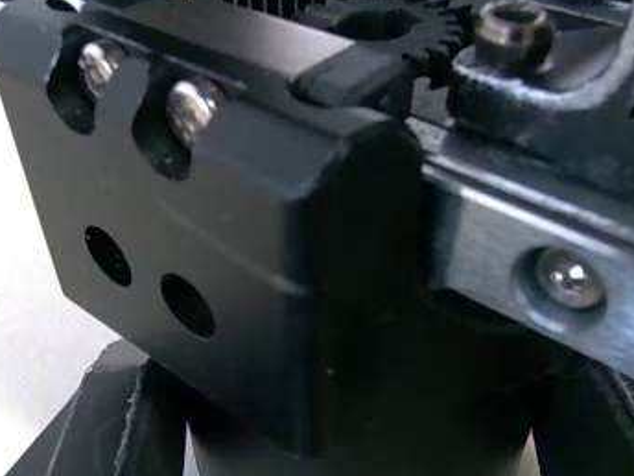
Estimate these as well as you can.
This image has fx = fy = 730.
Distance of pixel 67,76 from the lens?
Roughly 6.4 cm.
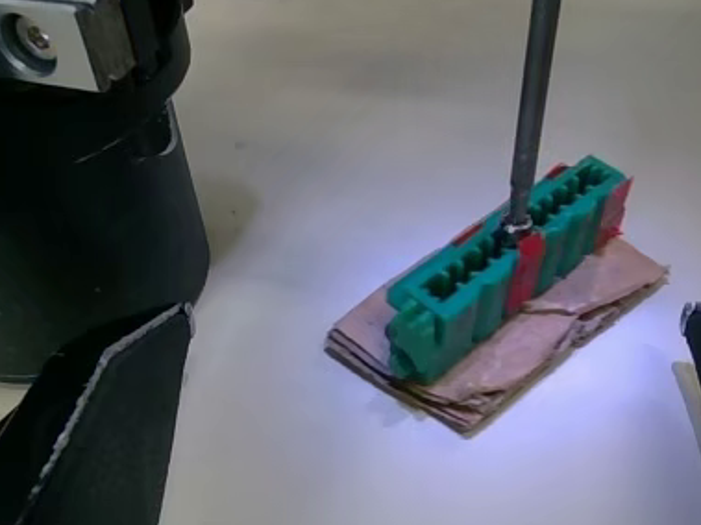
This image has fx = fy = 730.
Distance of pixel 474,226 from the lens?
Roughly 10.5 cm.
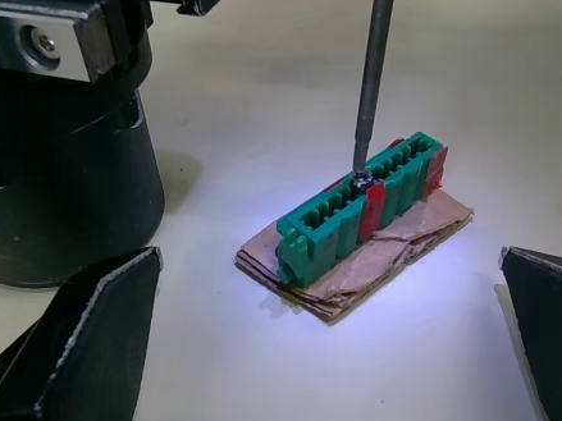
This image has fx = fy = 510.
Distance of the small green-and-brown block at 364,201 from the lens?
Roughly 10.1 cm.
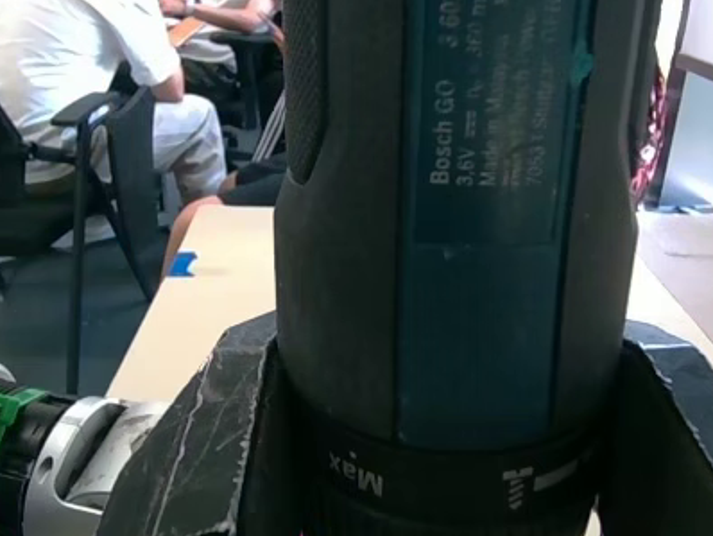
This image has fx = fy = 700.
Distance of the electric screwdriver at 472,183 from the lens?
Roughly 6.0 cm.
